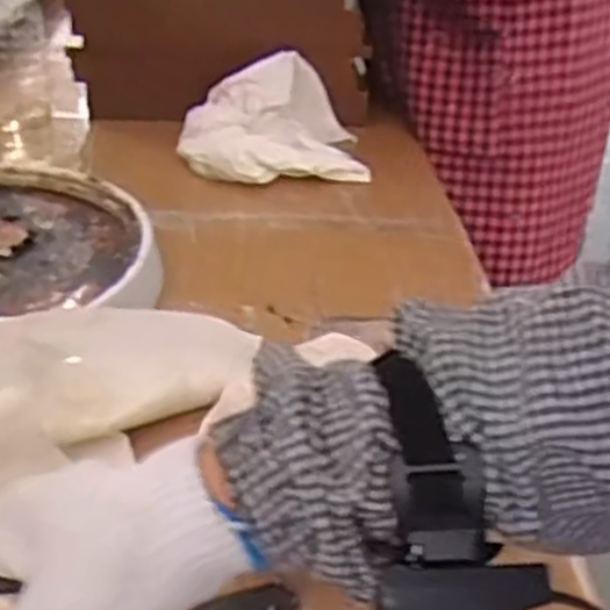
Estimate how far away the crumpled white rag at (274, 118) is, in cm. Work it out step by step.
Opposite edges: (179, 136), (354, 136)
Actual span ≈ 17.6 cm
Apparent span = 354 - 179 = 175 px
Focal length ≈ 920 px
Depth = focal length · actual span / apparent span = 920 · 17.6 / 175 = 92.5 cm
